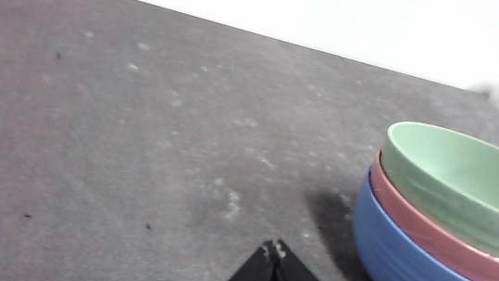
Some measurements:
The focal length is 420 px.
How far away from the fingertips is the blue bowl? Roughly is fine. If it isn't there, say "None".
=> 162 mm.
What forward distance along the tool axis separates the fingertips from the green bowl? Roughly is fine. If it isn't there, say "None".
=> 218 mm.
Sideways distance, fingertips to the red bowl at (442, 241)? Roughly is fine. If it isn't there, say "None".
=> 100 mm to the right.
